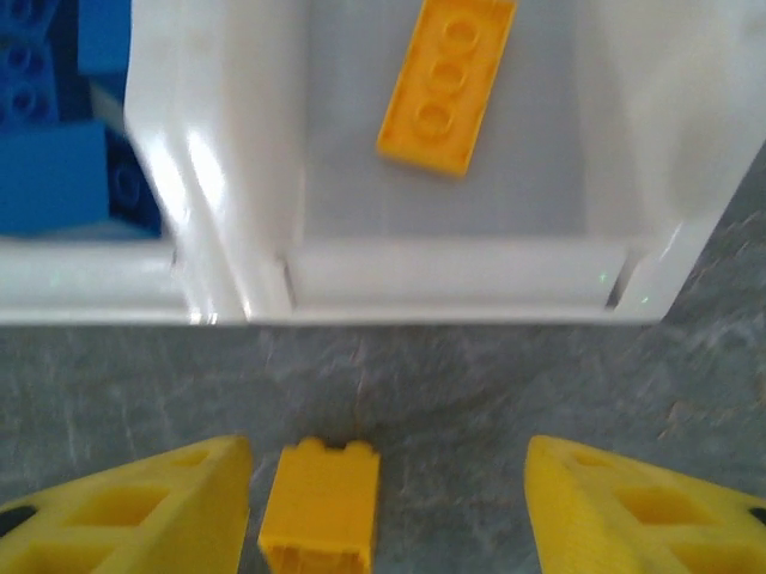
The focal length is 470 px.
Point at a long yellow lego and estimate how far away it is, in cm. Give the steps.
Location: (432, 124)
Opposite edges: (403, 65), (489, 91)
Span in the image = sqrt((489 - 403)**2 + (91 - 65)**2) = 90 px
Physical span ~ 3.1 cm
Depth = focal length * physical span / span in the image = 470 * 3.1 / 90 = 16.2 cm
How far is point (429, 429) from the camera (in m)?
0.161
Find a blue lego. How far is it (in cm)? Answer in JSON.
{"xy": [104, 20], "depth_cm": 14.7}
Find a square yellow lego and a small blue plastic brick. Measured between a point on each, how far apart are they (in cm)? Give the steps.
Square yellow lego: pixel (317, 526), depth ~ 13.2 cm
Small blue plastic brick: pixel (54, 188), depth ~ 14.1 cm
Gap across the image ~ 12.8 cm
Depth gap = 14.1 - 13.2 = 0.9 cm
Straight-line distance = sqrt(gap across the image**2 + depth gap**2) = sqrt(12.8**2 + 0.9**2) = 12.8 cm
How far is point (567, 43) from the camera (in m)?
0.171
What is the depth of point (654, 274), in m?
0.120
